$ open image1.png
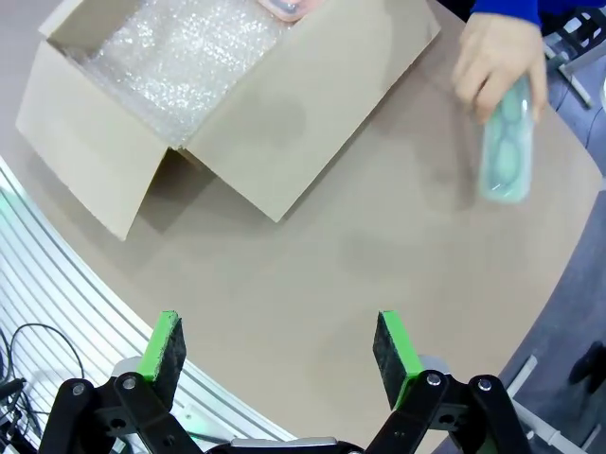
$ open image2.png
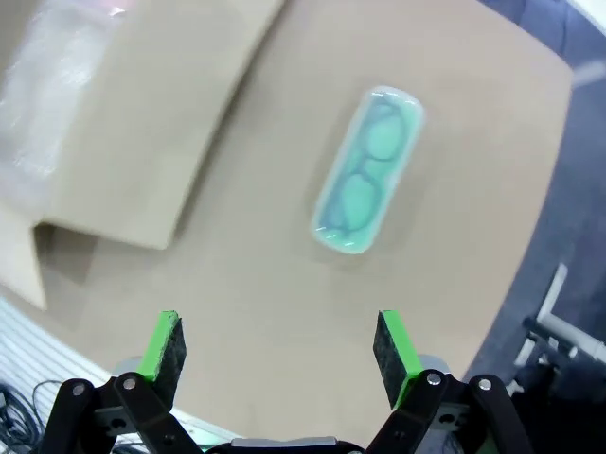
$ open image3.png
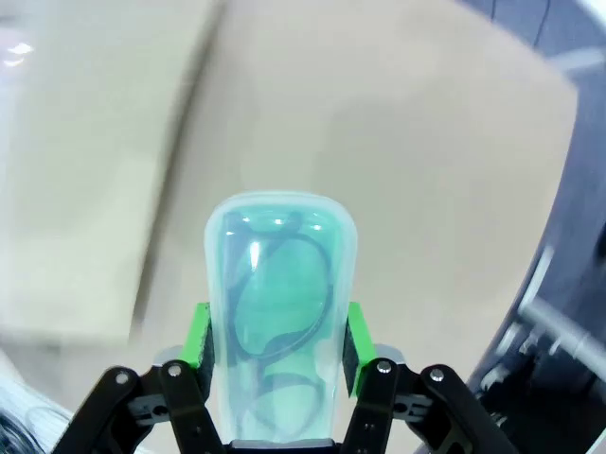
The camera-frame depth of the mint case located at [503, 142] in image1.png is 30 cm.
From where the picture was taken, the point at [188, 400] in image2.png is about 36 cm away.
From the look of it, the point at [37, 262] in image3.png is 21 cm from the camera.
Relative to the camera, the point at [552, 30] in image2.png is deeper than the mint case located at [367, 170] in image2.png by 77 cm.
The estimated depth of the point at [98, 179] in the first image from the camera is 30 cm.
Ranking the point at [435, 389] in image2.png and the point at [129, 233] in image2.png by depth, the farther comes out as the point at [129, 233] in image2.png.
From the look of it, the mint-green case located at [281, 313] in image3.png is 13 cm from the camera.
